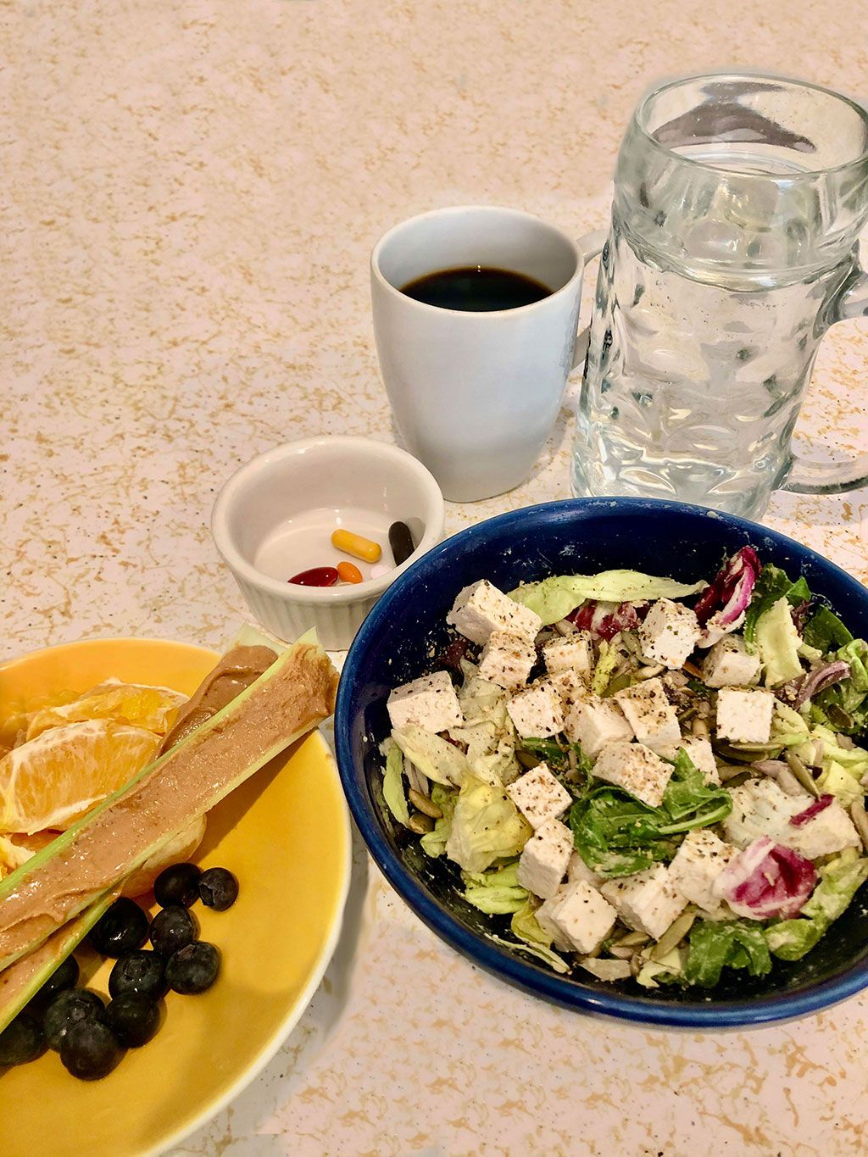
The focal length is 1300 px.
The true width of the white ramekin is 0.082m.
The tofu cube at pixel (491, 614) lies at a distance from the white ramekin at pixel (308, 491) of about 0.120m.
In actual size, the bigger of the lettuce leaf at pixel (598, 586) and the tofu cube at pixel (491, 614) is the lettuce leaf.
The distance from the orange segment at pixel (113, 709) to the lettuce leaf at pixel (598, 586) is 0.172m.
A gripper closing on the tofu cube at pixel (491, 614) needs an opening of about 0.019m.
